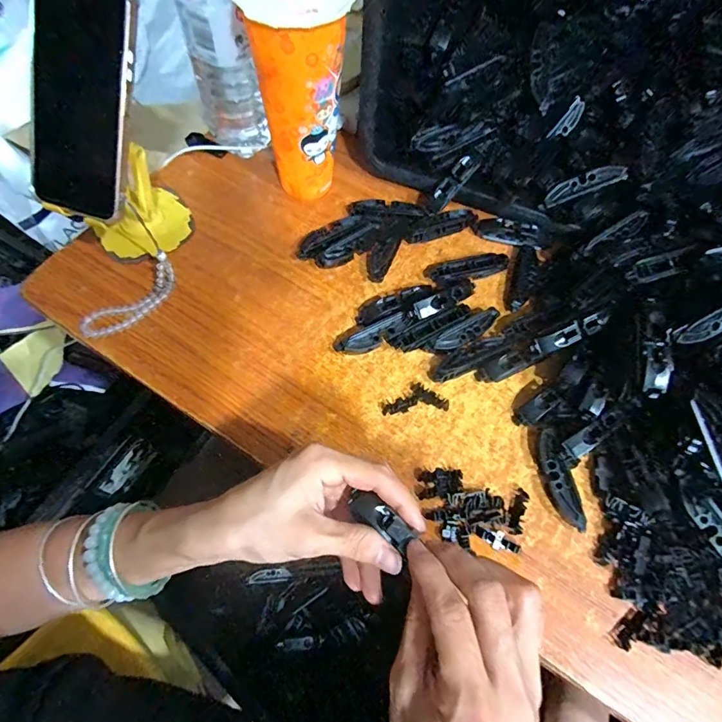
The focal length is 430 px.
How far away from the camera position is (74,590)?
274 mm

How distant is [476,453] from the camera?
0.36 meters

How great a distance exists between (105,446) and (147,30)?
33.29 inches

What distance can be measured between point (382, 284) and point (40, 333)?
642 millimetres

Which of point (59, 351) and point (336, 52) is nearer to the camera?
point (336, 52)

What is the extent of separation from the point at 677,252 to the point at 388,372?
27.1cm

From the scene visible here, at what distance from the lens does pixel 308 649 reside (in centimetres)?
62.0

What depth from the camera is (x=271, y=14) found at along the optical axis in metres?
0.32

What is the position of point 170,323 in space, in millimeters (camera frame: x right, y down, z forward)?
(-176, -34, 399)

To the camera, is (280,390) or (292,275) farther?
(292,275)

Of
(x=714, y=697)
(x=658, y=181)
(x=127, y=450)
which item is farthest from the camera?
(x=127, y=450)

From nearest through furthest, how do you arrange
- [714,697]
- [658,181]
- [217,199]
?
[714,697]
[658,181]
[217,199]

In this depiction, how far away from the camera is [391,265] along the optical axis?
1.428 ft

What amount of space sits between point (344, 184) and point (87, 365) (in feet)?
1.76

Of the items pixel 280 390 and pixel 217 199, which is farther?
pixel 217 199

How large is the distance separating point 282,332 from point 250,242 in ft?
0.38

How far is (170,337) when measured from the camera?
394 millimetres

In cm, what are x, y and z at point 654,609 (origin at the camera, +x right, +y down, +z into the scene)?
(21.0, 17.8, 30.9)

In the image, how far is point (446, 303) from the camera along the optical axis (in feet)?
1.31

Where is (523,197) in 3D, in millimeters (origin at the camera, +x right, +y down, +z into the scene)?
(166, -167, 441)

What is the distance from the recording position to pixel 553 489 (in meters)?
0.34

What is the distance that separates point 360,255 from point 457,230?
111 millimetres

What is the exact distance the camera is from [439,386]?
1.260ft
